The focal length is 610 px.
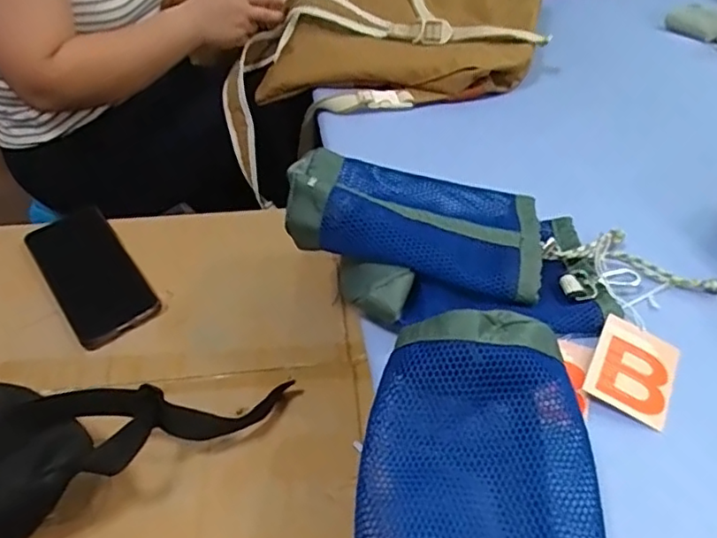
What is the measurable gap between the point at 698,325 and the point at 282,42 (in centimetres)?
70.4

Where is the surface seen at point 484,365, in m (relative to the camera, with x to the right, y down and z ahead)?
(0.075, 0.057, 0.364)

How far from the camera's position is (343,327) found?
569 mm

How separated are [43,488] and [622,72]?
804mm

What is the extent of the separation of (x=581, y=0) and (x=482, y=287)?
0.788 meters

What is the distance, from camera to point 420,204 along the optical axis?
51.1 centimetres

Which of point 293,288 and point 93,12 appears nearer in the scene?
point 293,288

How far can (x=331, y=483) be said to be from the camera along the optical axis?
17.17 inches

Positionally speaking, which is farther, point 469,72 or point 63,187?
point 63,187

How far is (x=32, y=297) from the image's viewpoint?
591 millimetres

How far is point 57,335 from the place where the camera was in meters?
0.567

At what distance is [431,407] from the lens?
36.3 centimetres

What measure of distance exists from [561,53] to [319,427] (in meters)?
0.660

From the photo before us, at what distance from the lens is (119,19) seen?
969 millimetres

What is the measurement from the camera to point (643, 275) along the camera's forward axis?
0.498 meters

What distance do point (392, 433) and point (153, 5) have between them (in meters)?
0.930

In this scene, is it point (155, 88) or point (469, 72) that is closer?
point (469, 72)

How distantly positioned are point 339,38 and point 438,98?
176 mm

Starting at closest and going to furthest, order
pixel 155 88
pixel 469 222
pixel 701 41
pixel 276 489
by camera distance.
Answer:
pixel 276 489, pixel 469 222, pixel 701 41, pixel 155 88

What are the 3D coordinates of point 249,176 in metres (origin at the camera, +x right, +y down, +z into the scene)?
(-0.160, -0.136, 0.898)

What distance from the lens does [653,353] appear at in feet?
1.426

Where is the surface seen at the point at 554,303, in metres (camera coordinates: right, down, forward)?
(0.154, 0.027, 0.480)

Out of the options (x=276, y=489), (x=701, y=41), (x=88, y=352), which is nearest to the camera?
(x=276, y=489)
